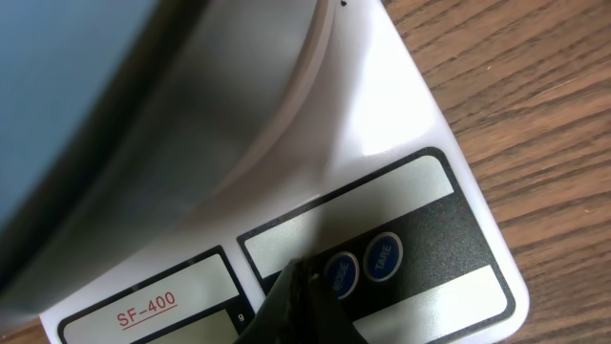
Prompt: Give me the depth of the spot at x=584, y=213. Give it in centimetres.
Response: 10.1 cm.

Prompt: If I drew a straight line from the scale @ x=401, y=143 to the spot at x=584, y=213, how long would it be, in centimetres?
Response: 6.8 cm.

Prompt: What is the direct line distance between the spot at x=576, y=181 and the spot at x=218, y=325, in centimetres?
Response: 12.8 cm.

Prompt: Compute the depth of the spot at x=576, y=181 in camera coordinates. Give it in centimetres.
Response: 10.2 cm.

Prompt: Let me know the depth of the spot at x=580, y=147. Give it in centimetres.
Response: 10.3 cm.

